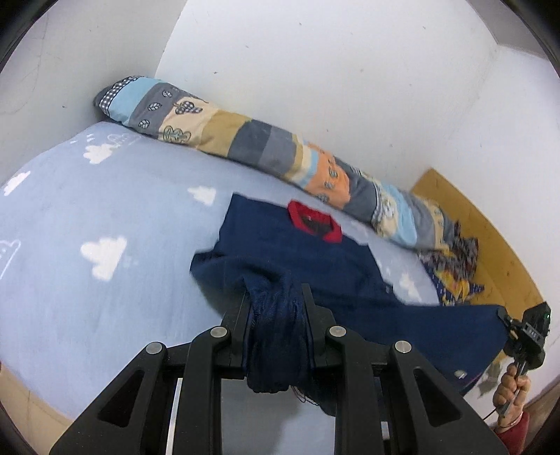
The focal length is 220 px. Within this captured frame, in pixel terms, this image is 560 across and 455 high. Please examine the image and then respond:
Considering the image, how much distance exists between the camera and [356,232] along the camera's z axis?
0.783 meters

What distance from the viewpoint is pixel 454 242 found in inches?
31.93

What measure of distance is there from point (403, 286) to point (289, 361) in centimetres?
72.3

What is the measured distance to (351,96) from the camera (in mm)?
1010

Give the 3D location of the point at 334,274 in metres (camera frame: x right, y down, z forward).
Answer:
(0.129, 0.091, 0.483)

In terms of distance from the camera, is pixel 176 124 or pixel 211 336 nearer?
pixel 211 336

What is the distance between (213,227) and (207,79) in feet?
3.263

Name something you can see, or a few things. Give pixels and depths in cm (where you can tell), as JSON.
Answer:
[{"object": "striped bolster pillow", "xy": [266, 151], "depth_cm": 71.0}, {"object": "cloud-print bed sheet", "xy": [88, 224]}, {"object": "garment", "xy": [315, 259], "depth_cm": 49.3}]

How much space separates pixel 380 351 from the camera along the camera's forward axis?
0.067 metres

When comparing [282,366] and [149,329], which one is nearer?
[282,366]

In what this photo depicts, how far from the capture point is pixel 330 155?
1122 mm

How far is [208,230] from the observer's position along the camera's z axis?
448mm

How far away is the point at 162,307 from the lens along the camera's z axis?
28.3 cm

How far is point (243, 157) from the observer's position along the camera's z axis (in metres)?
0.716

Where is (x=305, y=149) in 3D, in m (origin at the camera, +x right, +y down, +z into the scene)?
(0.106, -0.337, 0.802)

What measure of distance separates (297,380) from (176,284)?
306 millimetres

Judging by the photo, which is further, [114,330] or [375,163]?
[375,163]
